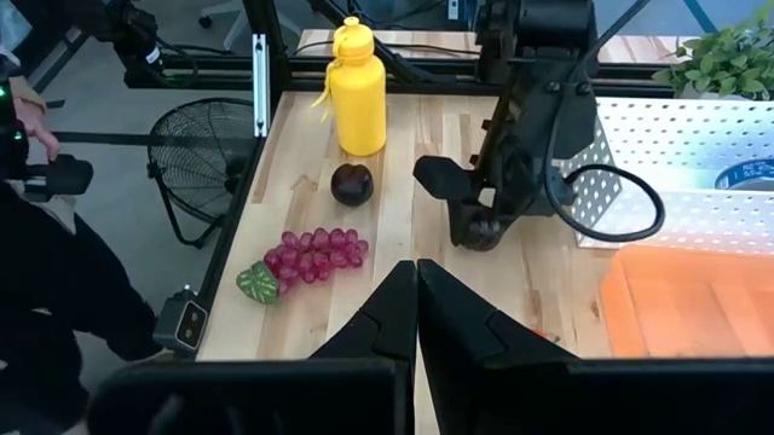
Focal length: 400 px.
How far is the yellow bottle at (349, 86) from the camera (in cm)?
53.3
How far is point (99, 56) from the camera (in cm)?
222.5
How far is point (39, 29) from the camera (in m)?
2.100
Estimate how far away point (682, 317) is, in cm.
44.2
